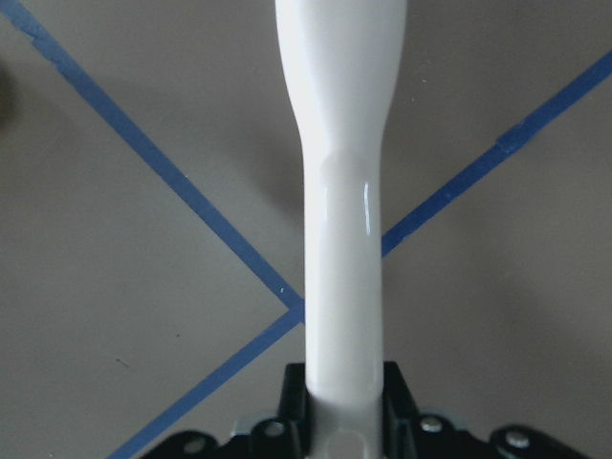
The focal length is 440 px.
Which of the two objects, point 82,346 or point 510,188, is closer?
point 510,188

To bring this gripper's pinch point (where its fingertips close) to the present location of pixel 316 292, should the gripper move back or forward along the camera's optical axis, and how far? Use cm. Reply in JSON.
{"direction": "back", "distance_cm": 3.1}

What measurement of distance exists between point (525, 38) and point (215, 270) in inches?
7.67

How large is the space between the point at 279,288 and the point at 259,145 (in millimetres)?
79

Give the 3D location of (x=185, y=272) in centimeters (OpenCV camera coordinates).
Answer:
(-7.0, 2.5, 24.3)

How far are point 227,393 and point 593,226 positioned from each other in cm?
22.7

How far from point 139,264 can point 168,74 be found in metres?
0.10

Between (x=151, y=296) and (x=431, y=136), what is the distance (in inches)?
6.84

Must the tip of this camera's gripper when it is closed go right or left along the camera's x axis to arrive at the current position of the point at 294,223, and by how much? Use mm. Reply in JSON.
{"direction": "left", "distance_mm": 20}

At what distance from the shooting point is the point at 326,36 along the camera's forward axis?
11.9 centimetres

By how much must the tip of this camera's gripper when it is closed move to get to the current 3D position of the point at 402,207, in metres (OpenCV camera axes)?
(0.037, -0.070, 0.073)

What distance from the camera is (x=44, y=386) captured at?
0.26m

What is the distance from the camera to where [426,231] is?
0.777 feet

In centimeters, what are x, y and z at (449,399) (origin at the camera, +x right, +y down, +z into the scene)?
(8.3, 10.4, 26.5)

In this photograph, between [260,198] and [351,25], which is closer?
[351,25]

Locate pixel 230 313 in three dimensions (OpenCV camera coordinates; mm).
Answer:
(-46, 49, 250)

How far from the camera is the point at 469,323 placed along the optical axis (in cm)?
25.2

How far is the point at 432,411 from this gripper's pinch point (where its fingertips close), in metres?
0.14

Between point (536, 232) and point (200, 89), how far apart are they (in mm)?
190

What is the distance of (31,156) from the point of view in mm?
225

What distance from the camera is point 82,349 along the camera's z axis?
10.04 inches

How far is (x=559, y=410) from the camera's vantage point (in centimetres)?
26.8

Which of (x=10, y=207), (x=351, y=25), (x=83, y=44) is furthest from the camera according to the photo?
(x=10, y=207)

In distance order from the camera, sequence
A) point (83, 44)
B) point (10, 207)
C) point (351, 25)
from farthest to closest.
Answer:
point (10, 207)
point (83, 44)
point (351, 25)

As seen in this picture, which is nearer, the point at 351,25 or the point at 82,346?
the point at 351,25

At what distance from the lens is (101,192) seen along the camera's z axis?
0.23m

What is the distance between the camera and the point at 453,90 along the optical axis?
0.22m
